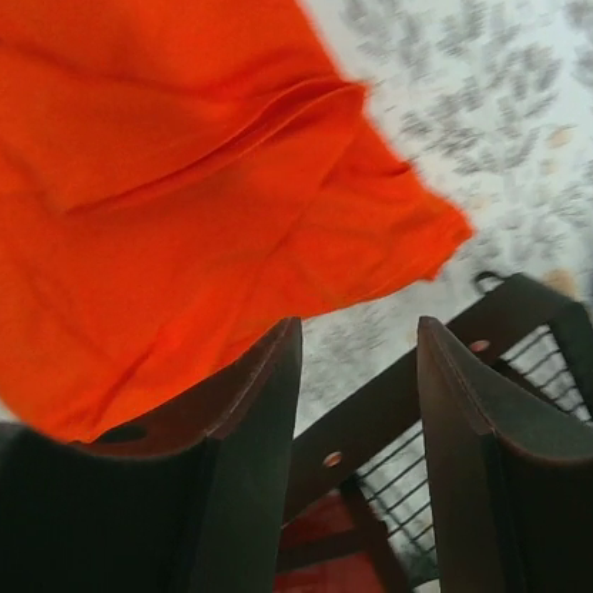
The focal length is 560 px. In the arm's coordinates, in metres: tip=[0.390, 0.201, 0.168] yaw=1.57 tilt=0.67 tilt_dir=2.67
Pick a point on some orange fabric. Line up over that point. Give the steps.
Orange fabric: at (150, 171)
Spot straight below the gripper: (265, 219)
Offset right in the image: about -0.052 m
Offset up in the image: about 0.026 m
Image right, in the arm's axes = (cos(yaw), sin(yaw)) = (cos(1.57), sin(1.57)) = (0.001, 1.000)
Image up, in the arm's axes = (-sin(yaw), cos(yaw)) = (-1.000, 0.001)
Move = offset right * image right + offset up * image up = -0.052 * (0.001, 1.000) + 0.026 * (-1.000, 0.001) = (-0.026, -0.052) m
New position = tip + move = (0.390, 0.201) + (-0.026, -0.052) = (0.364, 0.149) m
Length of the move = sqrt((-0.026)^2 + (-0.052)^2) = 0.058 m
Lined up already (within 0.02 m)? 0.058 >= 0.02, so no
